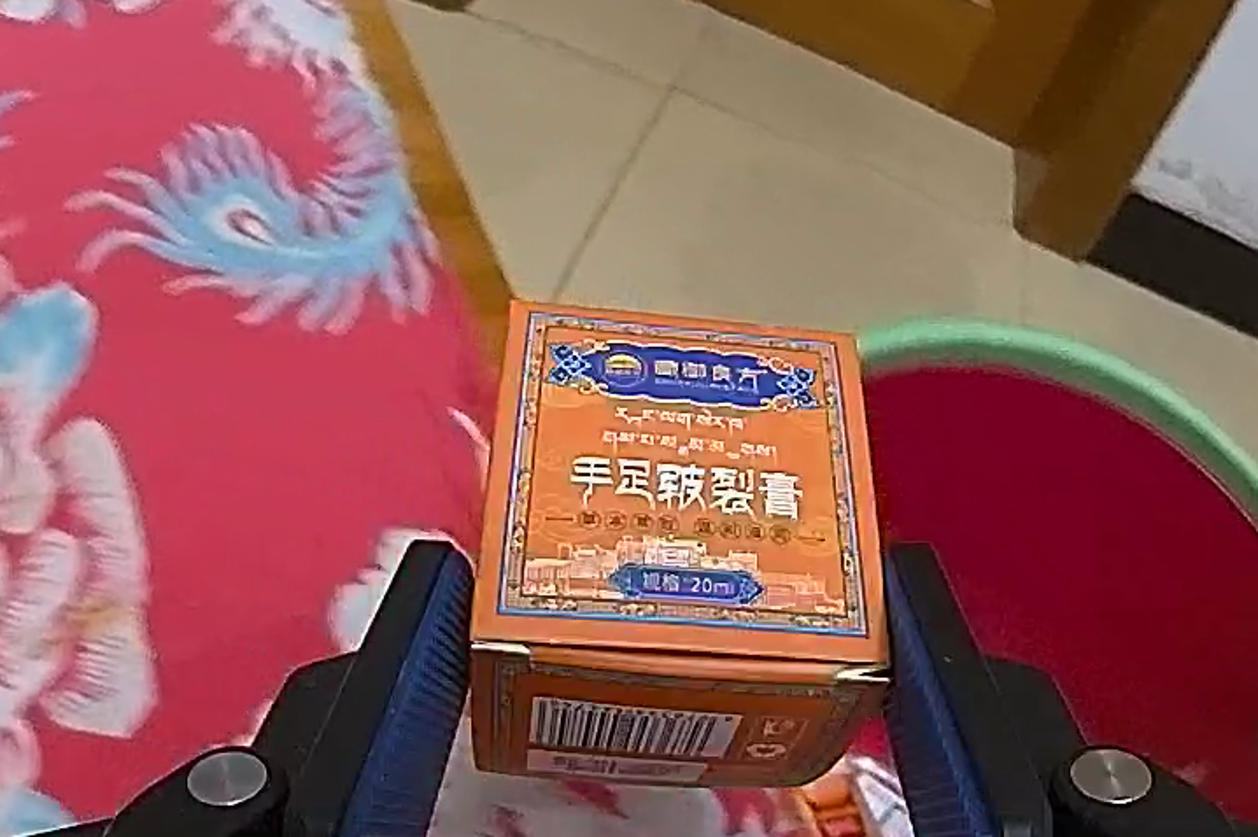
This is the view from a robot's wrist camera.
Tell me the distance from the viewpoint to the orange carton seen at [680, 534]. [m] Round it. ~0.11 metres
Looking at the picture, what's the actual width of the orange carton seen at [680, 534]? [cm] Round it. ~4 centimetres
